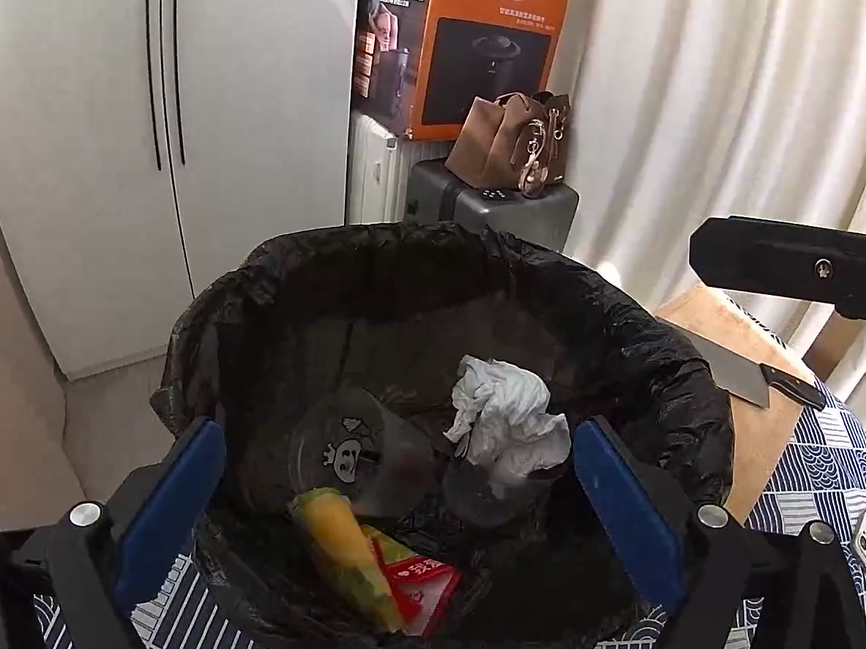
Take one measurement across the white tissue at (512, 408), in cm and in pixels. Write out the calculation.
True size ≈ 6.6 cm
Edges: (466, 452), (542, 381)
Size in the image = sqrt((542 - 466)^2 + (452 - 381)^2) = 104 px
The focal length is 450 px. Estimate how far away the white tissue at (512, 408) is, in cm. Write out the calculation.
Depth = focal length * true size / size in the image = 450 * 6.6 / 104 = 28.6 cm
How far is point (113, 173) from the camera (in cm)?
92.1
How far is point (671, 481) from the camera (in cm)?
7.6
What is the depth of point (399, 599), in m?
0.20
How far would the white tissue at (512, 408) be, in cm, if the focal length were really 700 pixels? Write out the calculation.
Depth = focal length * true size / size in the image = 700 * 6.6 / 104 = 44.4 cm
